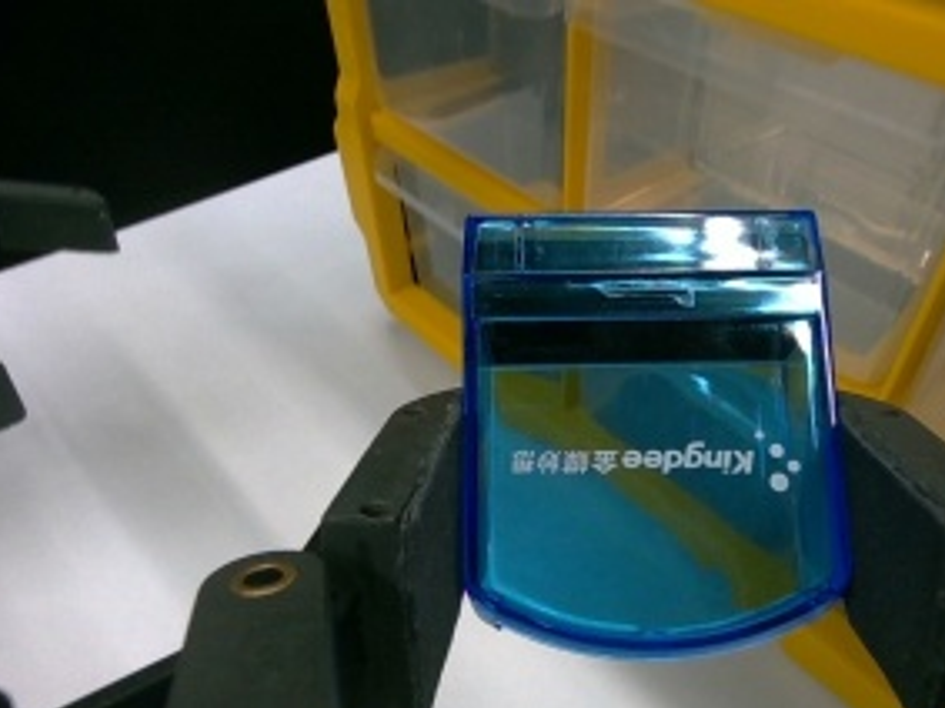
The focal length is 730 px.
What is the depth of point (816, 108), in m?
0.170
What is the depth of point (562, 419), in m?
0.096
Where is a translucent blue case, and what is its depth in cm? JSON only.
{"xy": [656, 492], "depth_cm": 9.3}
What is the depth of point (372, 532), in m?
0.071
